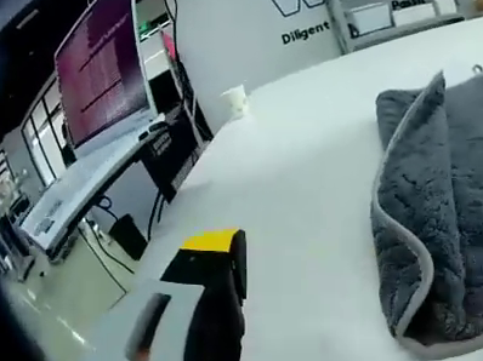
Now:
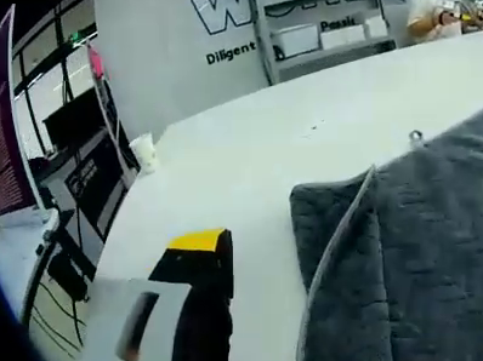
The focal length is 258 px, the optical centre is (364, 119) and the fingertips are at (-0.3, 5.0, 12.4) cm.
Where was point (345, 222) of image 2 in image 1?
[419, 101]
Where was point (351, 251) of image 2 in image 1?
[423, 124]
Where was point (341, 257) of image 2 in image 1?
[415, 127]
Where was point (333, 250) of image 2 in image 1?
[409, 118]
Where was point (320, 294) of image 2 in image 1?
[398, 146]
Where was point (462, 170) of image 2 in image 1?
out of view
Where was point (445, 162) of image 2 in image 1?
out of view
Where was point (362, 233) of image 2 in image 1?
[431, 113]
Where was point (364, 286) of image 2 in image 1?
[432, 143]
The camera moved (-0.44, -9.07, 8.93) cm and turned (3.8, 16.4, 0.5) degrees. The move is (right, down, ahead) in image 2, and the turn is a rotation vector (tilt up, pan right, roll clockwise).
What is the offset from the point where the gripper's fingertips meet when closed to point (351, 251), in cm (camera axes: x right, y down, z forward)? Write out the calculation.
Match in image 1: (423, 124)
Lens distortion: too large to triangulate
Estimated depth ≈ 20.2 cm
Right of the camera ≈ -1.1 cm
Down from the camera ≈ 11.4 cm
Offset = (right, down, depth) − fingertips = (-1.1, 11.4, 20.2) − (-0.3, 5.0, 12.4) = (-0.8, 6.4, 7.8) cm
Between the fingers? no
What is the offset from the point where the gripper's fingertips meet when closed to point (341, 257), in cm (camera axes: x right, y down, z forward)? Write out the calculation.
Match in image 1: (415, 127)
Lens distortion: too large to triangulate
Estimated depth ≈ 19.7 cm
Right of the camera ≈ -1.9 cm
Down from the camera ≈ 11.8 cm
Offset = (right, down, depth) − fingertips = (-1.9, 11.8, 19.7) − (-0.3, 5.0, 12.4) = (-1.6, 6.8, 7.3) cm
Between the fingers? no
